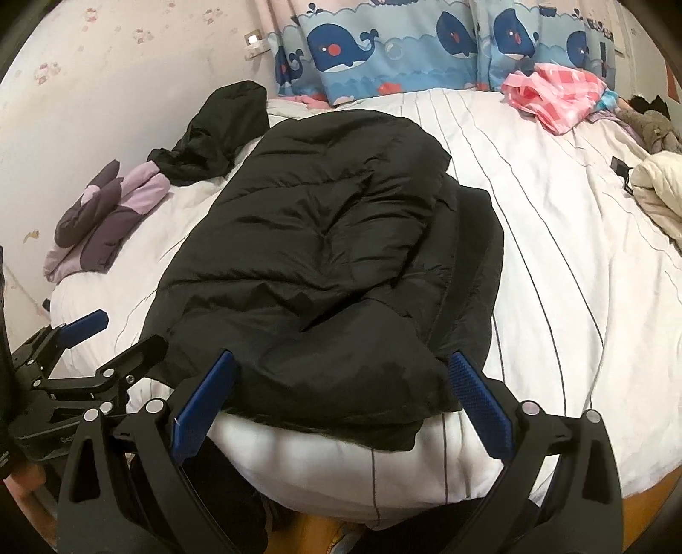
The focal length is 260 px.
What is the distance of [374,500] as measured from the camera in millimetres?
145

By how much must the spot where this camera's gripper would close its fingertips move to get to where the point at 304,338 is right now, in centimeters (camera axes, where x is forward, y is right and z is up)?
(1.1, -1.9, 0.4)

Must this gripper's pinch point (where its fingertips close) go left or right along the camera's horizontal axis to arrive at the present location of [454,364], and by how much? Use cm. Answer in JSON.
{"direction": "right", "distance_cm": 5.1}

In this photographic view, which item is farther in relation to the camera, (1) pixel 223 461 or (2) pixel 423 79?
(2) pixel 423 79

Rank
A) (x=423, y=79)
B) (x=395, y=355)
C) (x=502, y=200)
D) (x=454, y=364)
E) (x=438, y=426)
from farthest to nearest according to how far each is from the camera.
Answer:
1. (x=423, y=79)
2. (x=502, y=200)
3. (x=438, y=426)
4. (x=395, y=355)
5. (x=454, y=364)

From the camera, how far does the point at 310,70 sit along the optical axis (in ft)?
2.966

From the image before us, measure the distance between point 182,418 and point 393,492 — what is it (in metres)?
0.170

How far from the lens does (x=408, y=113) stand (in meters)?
0.691

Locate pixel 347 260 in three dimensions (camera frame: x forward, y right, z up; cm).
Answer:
(16.1, 0.6, 1.1)

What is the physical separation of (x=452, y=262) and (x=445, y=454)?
0.151 m

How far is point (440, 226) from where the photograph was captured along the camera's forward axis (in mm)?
214

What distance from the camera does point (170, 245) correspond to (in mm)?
503

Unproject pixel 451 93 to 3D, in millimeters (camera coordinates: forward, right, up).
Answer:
(715, 418, 678)

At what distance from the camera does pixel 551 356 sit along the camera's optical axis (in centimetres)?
16.7

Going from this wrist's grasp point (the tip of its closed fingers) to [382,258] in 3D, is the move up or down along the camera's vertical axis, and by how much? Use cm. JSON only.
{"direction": "up", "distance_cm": 4.9}

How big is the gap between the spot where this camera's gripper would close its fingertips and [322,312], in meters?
0.028

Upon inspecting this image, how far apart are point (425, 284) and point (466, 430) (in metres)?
0.118

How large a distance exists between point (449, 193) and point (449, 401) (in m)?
0.209

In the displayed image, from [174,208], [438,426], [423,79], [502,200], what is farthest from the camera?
[423,79]

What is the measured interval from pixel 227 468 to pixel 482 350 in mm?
256

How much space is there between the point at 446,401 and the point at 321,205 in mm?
161

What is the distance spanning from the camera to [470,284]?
0.606 ft

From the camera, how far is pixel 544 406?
143 mm

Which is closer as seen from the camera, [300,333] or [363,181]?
[300,333]

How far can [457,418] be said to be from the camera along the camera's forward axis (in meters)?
0.164

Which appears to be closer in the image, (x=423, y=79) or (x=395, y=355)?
(x=395, y=355)

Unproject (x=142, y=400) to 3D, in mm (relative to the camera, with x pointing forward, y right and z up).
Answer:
(267, -281, -177)
